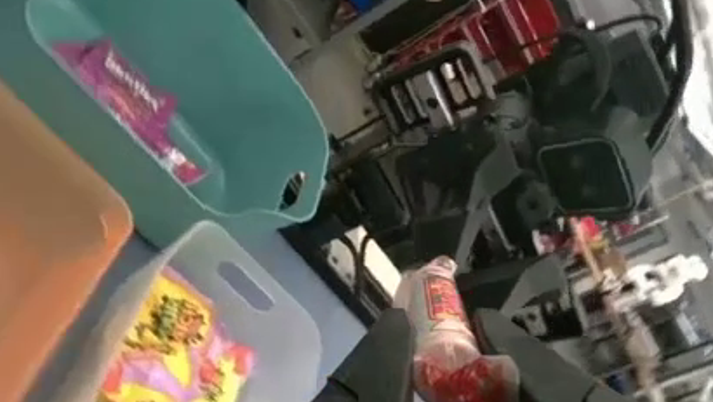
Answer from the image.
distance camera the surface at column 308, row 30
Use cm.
Somewhere near 290.3 cm.
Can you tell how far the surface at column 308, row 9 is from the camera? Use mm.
Estimated at 3036 mm.
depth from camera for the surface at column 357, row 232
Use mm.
It's roughly 737 mm from the lens.
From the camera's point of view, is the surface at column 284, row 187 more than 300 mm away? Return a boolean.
true
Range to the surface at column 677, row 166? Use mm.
That's 4298 mm.
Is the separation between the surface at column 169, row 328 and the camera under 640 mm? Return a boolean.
true
